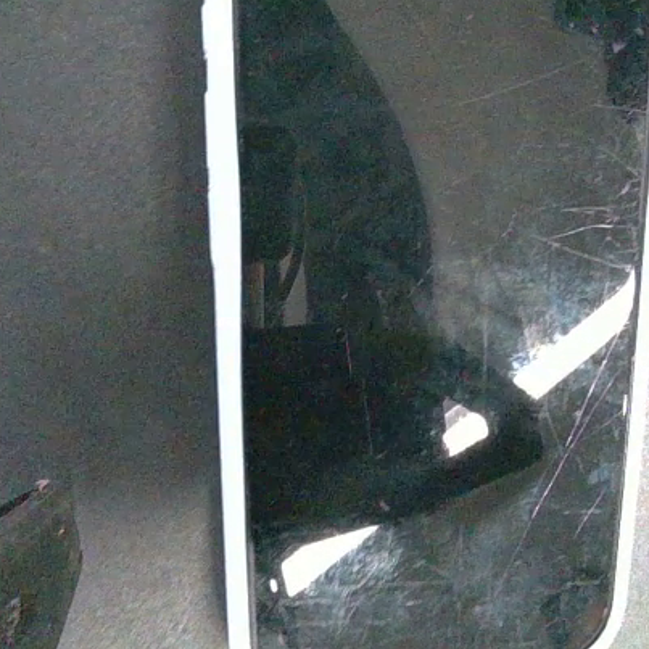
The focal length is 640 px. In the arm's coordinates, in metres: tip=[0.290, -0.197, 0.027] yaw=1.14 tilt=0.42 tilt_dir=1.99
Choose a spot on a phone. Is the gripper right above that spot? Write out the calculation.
Phone: at (438, 94)
Where the gripper would land: (354, 503)
Offset right in the picture: about 0.012 m
Offset up in the picture: about 0.065 m
Picture right, in the arm's axes = (cos(yaw), sin(yaw)) = (cos(1.14), sin(1.14)) = (0.418, 0.909)
Picture up, in the arm's axes = (-sin(yaw), cos(yaw)) = (-0.909, 0.418)
Move = offset right * picture right + offset up * picture up = 0.012 * (0.418, 0.909) + 0.065 * (-0.909, 0.418) = (-0.054, 0.038) m
Goal = tip + move = (0.290, -0.197) + (-0.054, 0.038) = (0.236, -0.159) m
Distance to move = sqrt((-0.054)^2 + 0.038^2) = 0.066 m
Lined up (within 0.02 m)? 0.066 >= 0.02, so no
